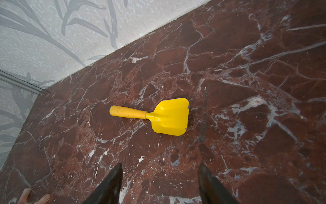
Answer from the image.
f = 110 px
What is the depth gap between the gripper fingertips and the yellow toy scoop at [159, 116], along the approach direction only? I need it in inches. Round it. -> approx. 6 inches
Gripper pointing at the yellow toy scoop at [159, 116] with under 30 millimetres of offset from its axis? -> nope
